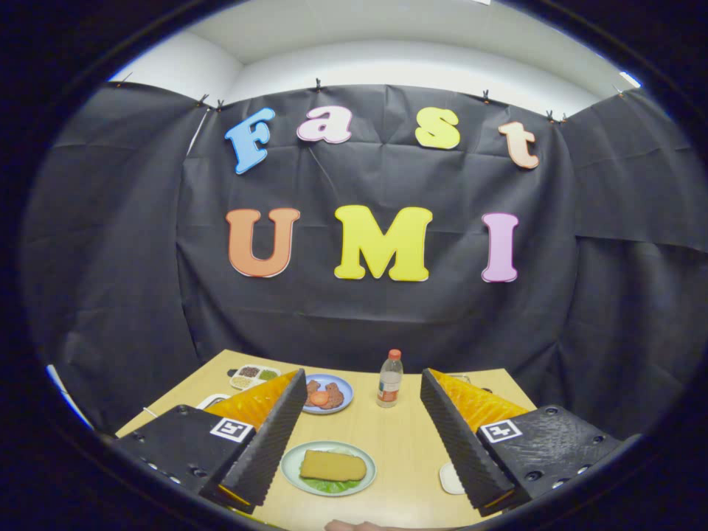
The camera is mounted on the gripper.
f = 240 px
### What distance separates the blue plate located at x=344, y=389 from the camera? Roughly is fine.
0.66 m

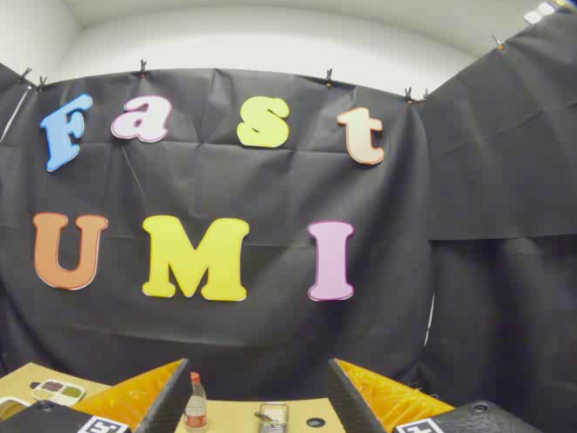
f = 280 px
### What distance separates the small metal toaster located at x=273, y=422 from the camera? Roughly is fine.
0.51 m

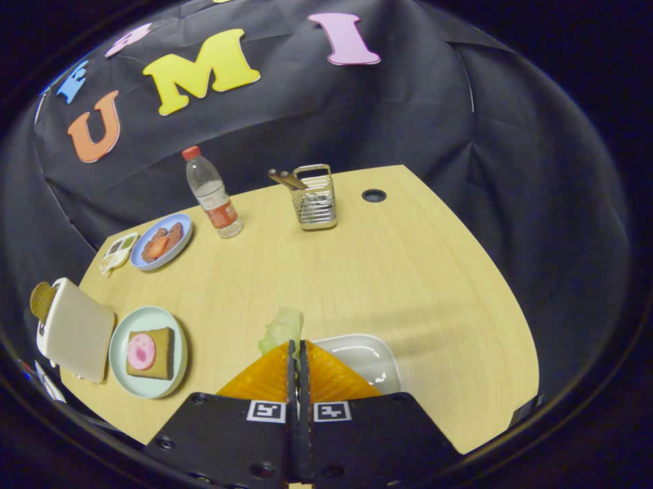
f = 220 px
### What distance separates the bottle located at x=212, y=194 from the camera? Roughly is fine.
0.37 m

